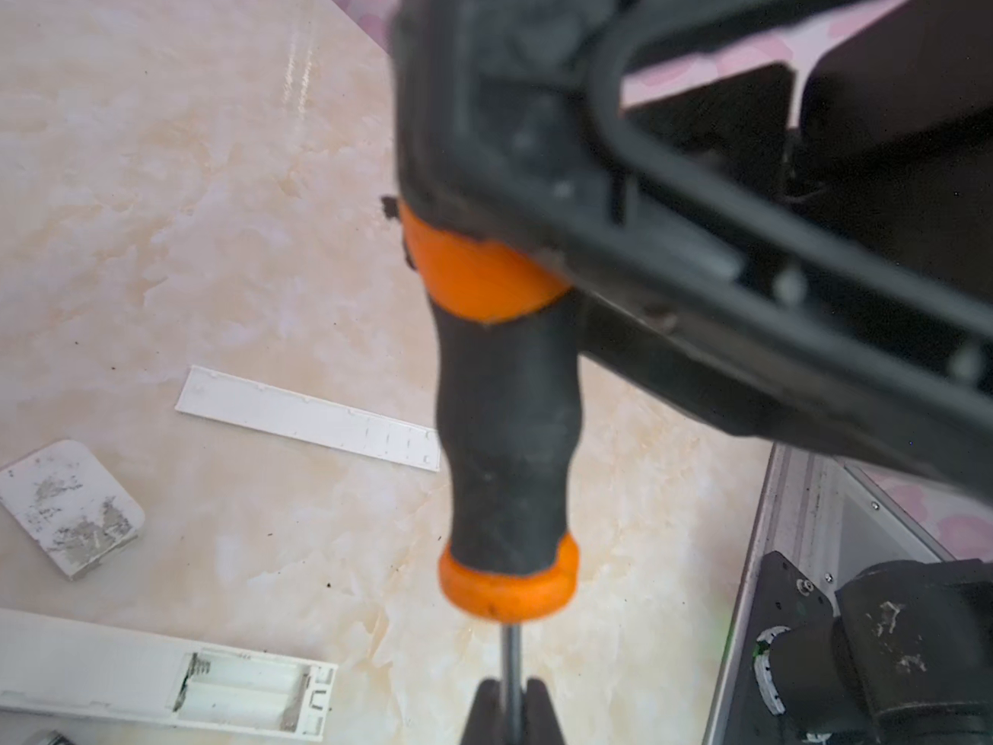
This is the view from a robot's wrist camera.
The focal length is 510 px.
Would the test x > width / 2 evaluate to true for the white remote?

no

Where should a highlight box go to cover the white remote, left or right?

left

